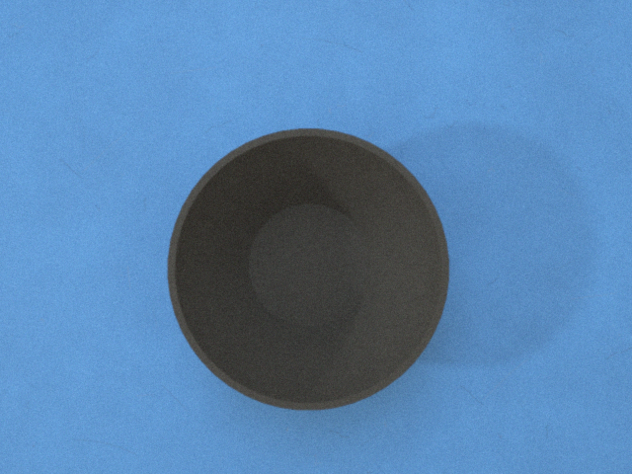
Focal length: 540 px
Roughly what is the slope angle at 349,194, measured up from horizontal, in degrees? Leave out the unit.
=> 55
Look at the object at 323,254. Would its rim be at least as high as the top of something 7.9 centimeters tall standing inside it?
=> no
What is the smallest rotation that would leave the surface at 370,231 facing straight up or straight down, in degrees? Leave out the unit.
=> 53
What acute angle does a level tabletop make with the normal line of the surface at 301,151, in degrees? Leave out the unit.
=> 26
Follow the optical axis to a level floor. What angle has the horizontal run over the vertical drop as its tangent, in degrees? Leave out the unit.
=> 1
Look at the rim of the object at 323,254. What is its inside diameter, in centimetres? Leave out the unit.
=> 11.7
